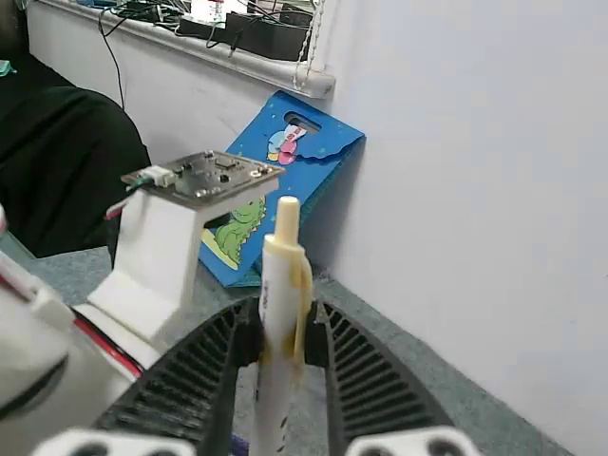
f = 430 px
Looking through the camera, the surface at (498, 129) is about forty-four centimetres away.
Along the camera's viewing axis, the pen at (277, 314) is twelve centimetres out.
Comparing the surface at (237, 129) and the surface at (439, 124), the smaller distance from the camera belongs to the surface at (439, 124).
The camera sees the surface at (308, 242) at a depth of sixty-nine centimetres.
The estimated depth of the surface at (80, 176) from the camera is eighty-nine centimetres.
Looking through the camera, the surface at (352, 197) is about sixty centimetres away.
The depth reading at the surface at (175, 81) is ninety-one centimetres.
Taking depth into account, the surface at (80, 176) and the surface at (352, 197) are sixty-one centimetres apart.
